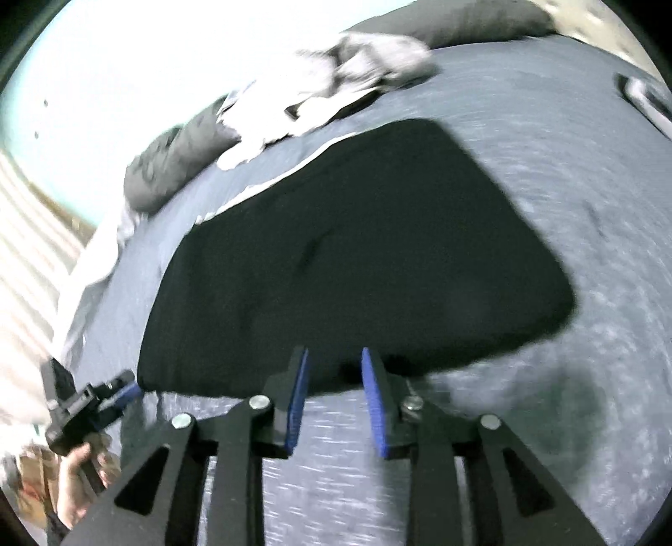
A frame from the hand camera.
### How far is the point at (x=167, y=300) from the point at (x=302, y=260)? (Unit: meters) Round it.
0.23 m.

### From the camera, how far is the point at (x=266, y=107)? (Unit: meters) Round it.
0.50 m.

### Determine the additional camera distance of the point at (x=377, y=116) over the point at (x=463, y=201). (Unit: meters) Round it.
0.19 m.

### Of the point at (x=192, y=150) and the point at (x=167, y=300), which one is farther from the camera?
The point at (x=192, y=150).

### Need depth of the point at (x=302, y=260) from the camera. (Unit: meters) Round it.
0.24 m.

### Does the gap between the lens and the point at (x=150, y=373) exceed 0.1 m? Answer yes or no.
Yes.

